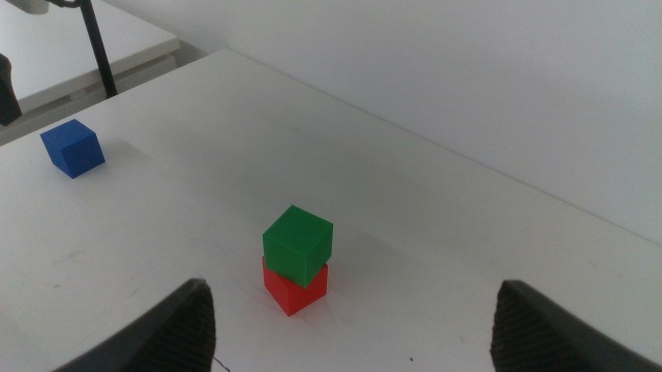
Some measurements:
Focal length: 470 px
<question>How wide does the blue cube near (x=69, y=140) measure? Measure in inches. Tell me briefly.</question>
<answer>Roughly 2.7 inches.</answer>
